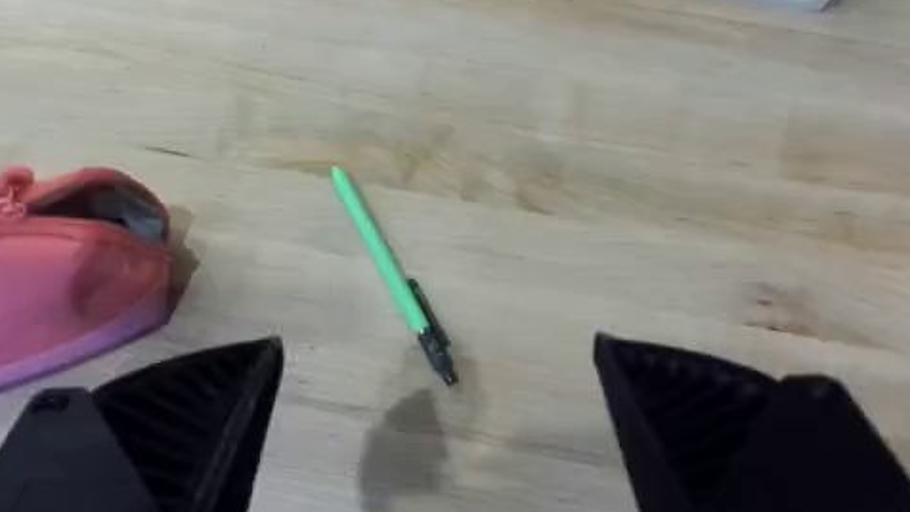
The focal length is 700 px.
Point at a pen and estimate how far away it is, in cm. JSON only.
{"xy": [389, 270], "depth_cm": 39.7}
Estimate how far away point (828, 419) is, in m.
0.129
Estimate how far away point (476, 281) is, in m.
0.401
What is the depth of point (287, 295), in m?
0.406
